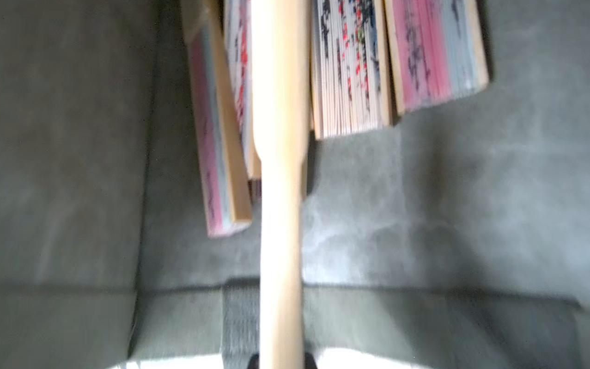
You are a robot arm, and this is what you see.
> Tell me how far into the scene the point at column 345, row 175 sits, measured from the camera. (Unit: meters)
0.155m
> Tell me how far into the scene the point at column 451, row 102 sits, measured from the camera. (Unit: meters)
0.128m
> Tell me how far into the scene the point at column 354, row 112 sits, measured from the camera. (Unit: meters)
0.139m
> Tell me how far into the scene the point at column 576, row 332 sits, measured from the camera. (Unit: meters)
0.097m
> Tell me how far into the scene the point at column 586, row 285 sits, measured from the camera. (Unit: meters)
0.098m
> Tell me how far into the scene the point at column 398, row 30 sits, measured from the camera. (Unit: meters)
0.129m
